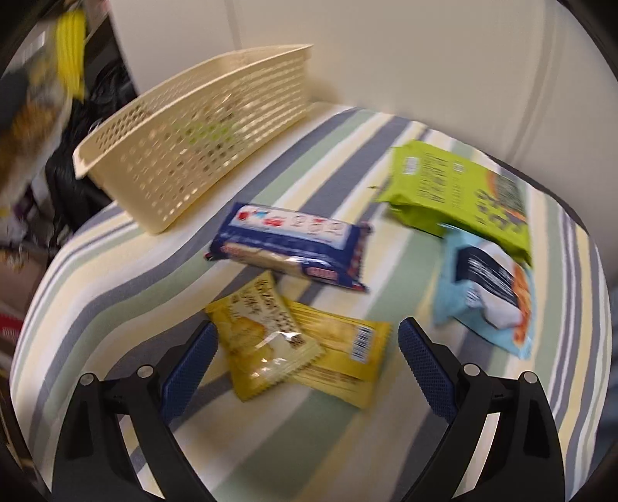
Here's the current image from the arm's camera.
Q: Nearer to camera: the point at x=131, y=177, or the point at x=343, y=113?
A: point at x=131, y=177
Q: camera to the point at x=469, y=421 distance pls
Answer in millimetres.
A: 42
Q: Tell me by how much the point at x=488, y=267 is farther from the camera than the point at x=408, y=436. Answer in millimetres.
A: 22
